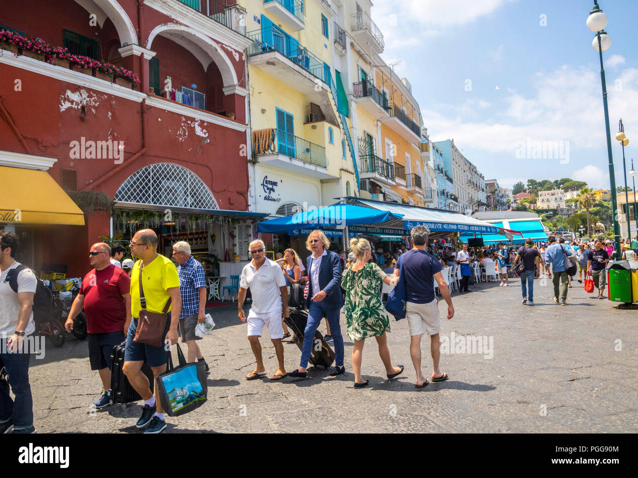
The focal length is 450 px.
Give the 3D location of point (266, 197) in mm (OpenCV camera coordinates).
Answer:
(-1843, -1466, 15820)

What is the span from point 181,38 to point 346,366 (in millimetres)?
11901

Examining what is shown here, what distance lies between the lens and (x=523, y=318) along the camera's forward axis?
884 cm

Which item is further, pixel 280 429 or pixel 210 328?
pixel 210 328

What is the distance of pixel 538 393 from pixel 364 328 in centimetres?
181

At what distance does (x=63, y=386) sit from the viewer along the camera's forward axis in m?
5.28

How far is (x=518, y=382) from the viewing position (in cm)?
476

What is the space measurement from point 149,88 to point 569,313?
11.5 meters

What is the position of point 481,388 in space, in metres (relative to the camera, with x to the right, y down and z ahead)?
(1.67, 1.54, 4.64)

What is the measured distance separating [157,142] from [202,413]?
912 centimetres

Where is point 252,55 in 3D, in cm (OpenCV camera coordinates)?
(-230, -635, 1555)

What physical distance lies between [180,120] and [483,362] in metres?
10.2

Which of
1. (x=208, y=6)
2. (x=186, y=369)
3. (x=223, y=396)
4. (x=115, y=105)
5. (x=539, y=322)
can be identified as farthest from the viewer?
(x=208, y=6)

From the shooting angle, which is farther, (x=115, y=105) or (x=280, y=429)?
(x=115, y=105)

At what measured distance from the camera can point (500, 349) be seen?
6.36 m

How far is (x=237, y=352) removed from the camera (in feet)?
22.8

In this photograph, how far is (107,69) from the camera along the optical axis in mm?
10521

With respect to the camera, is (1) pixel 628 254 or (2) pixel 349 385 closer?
(2) pixel 349 385

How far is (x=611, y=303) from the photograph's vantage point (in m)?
10.5

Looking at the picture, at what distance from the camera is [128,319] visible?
170 inches

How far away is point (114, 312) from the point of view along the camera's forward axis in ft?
14.6

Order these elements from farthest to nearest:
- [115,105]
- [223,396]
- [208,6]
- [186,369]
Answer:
[208,6], [115,105], [223,396], [186,369]

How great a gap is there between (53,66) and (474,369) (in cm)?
983
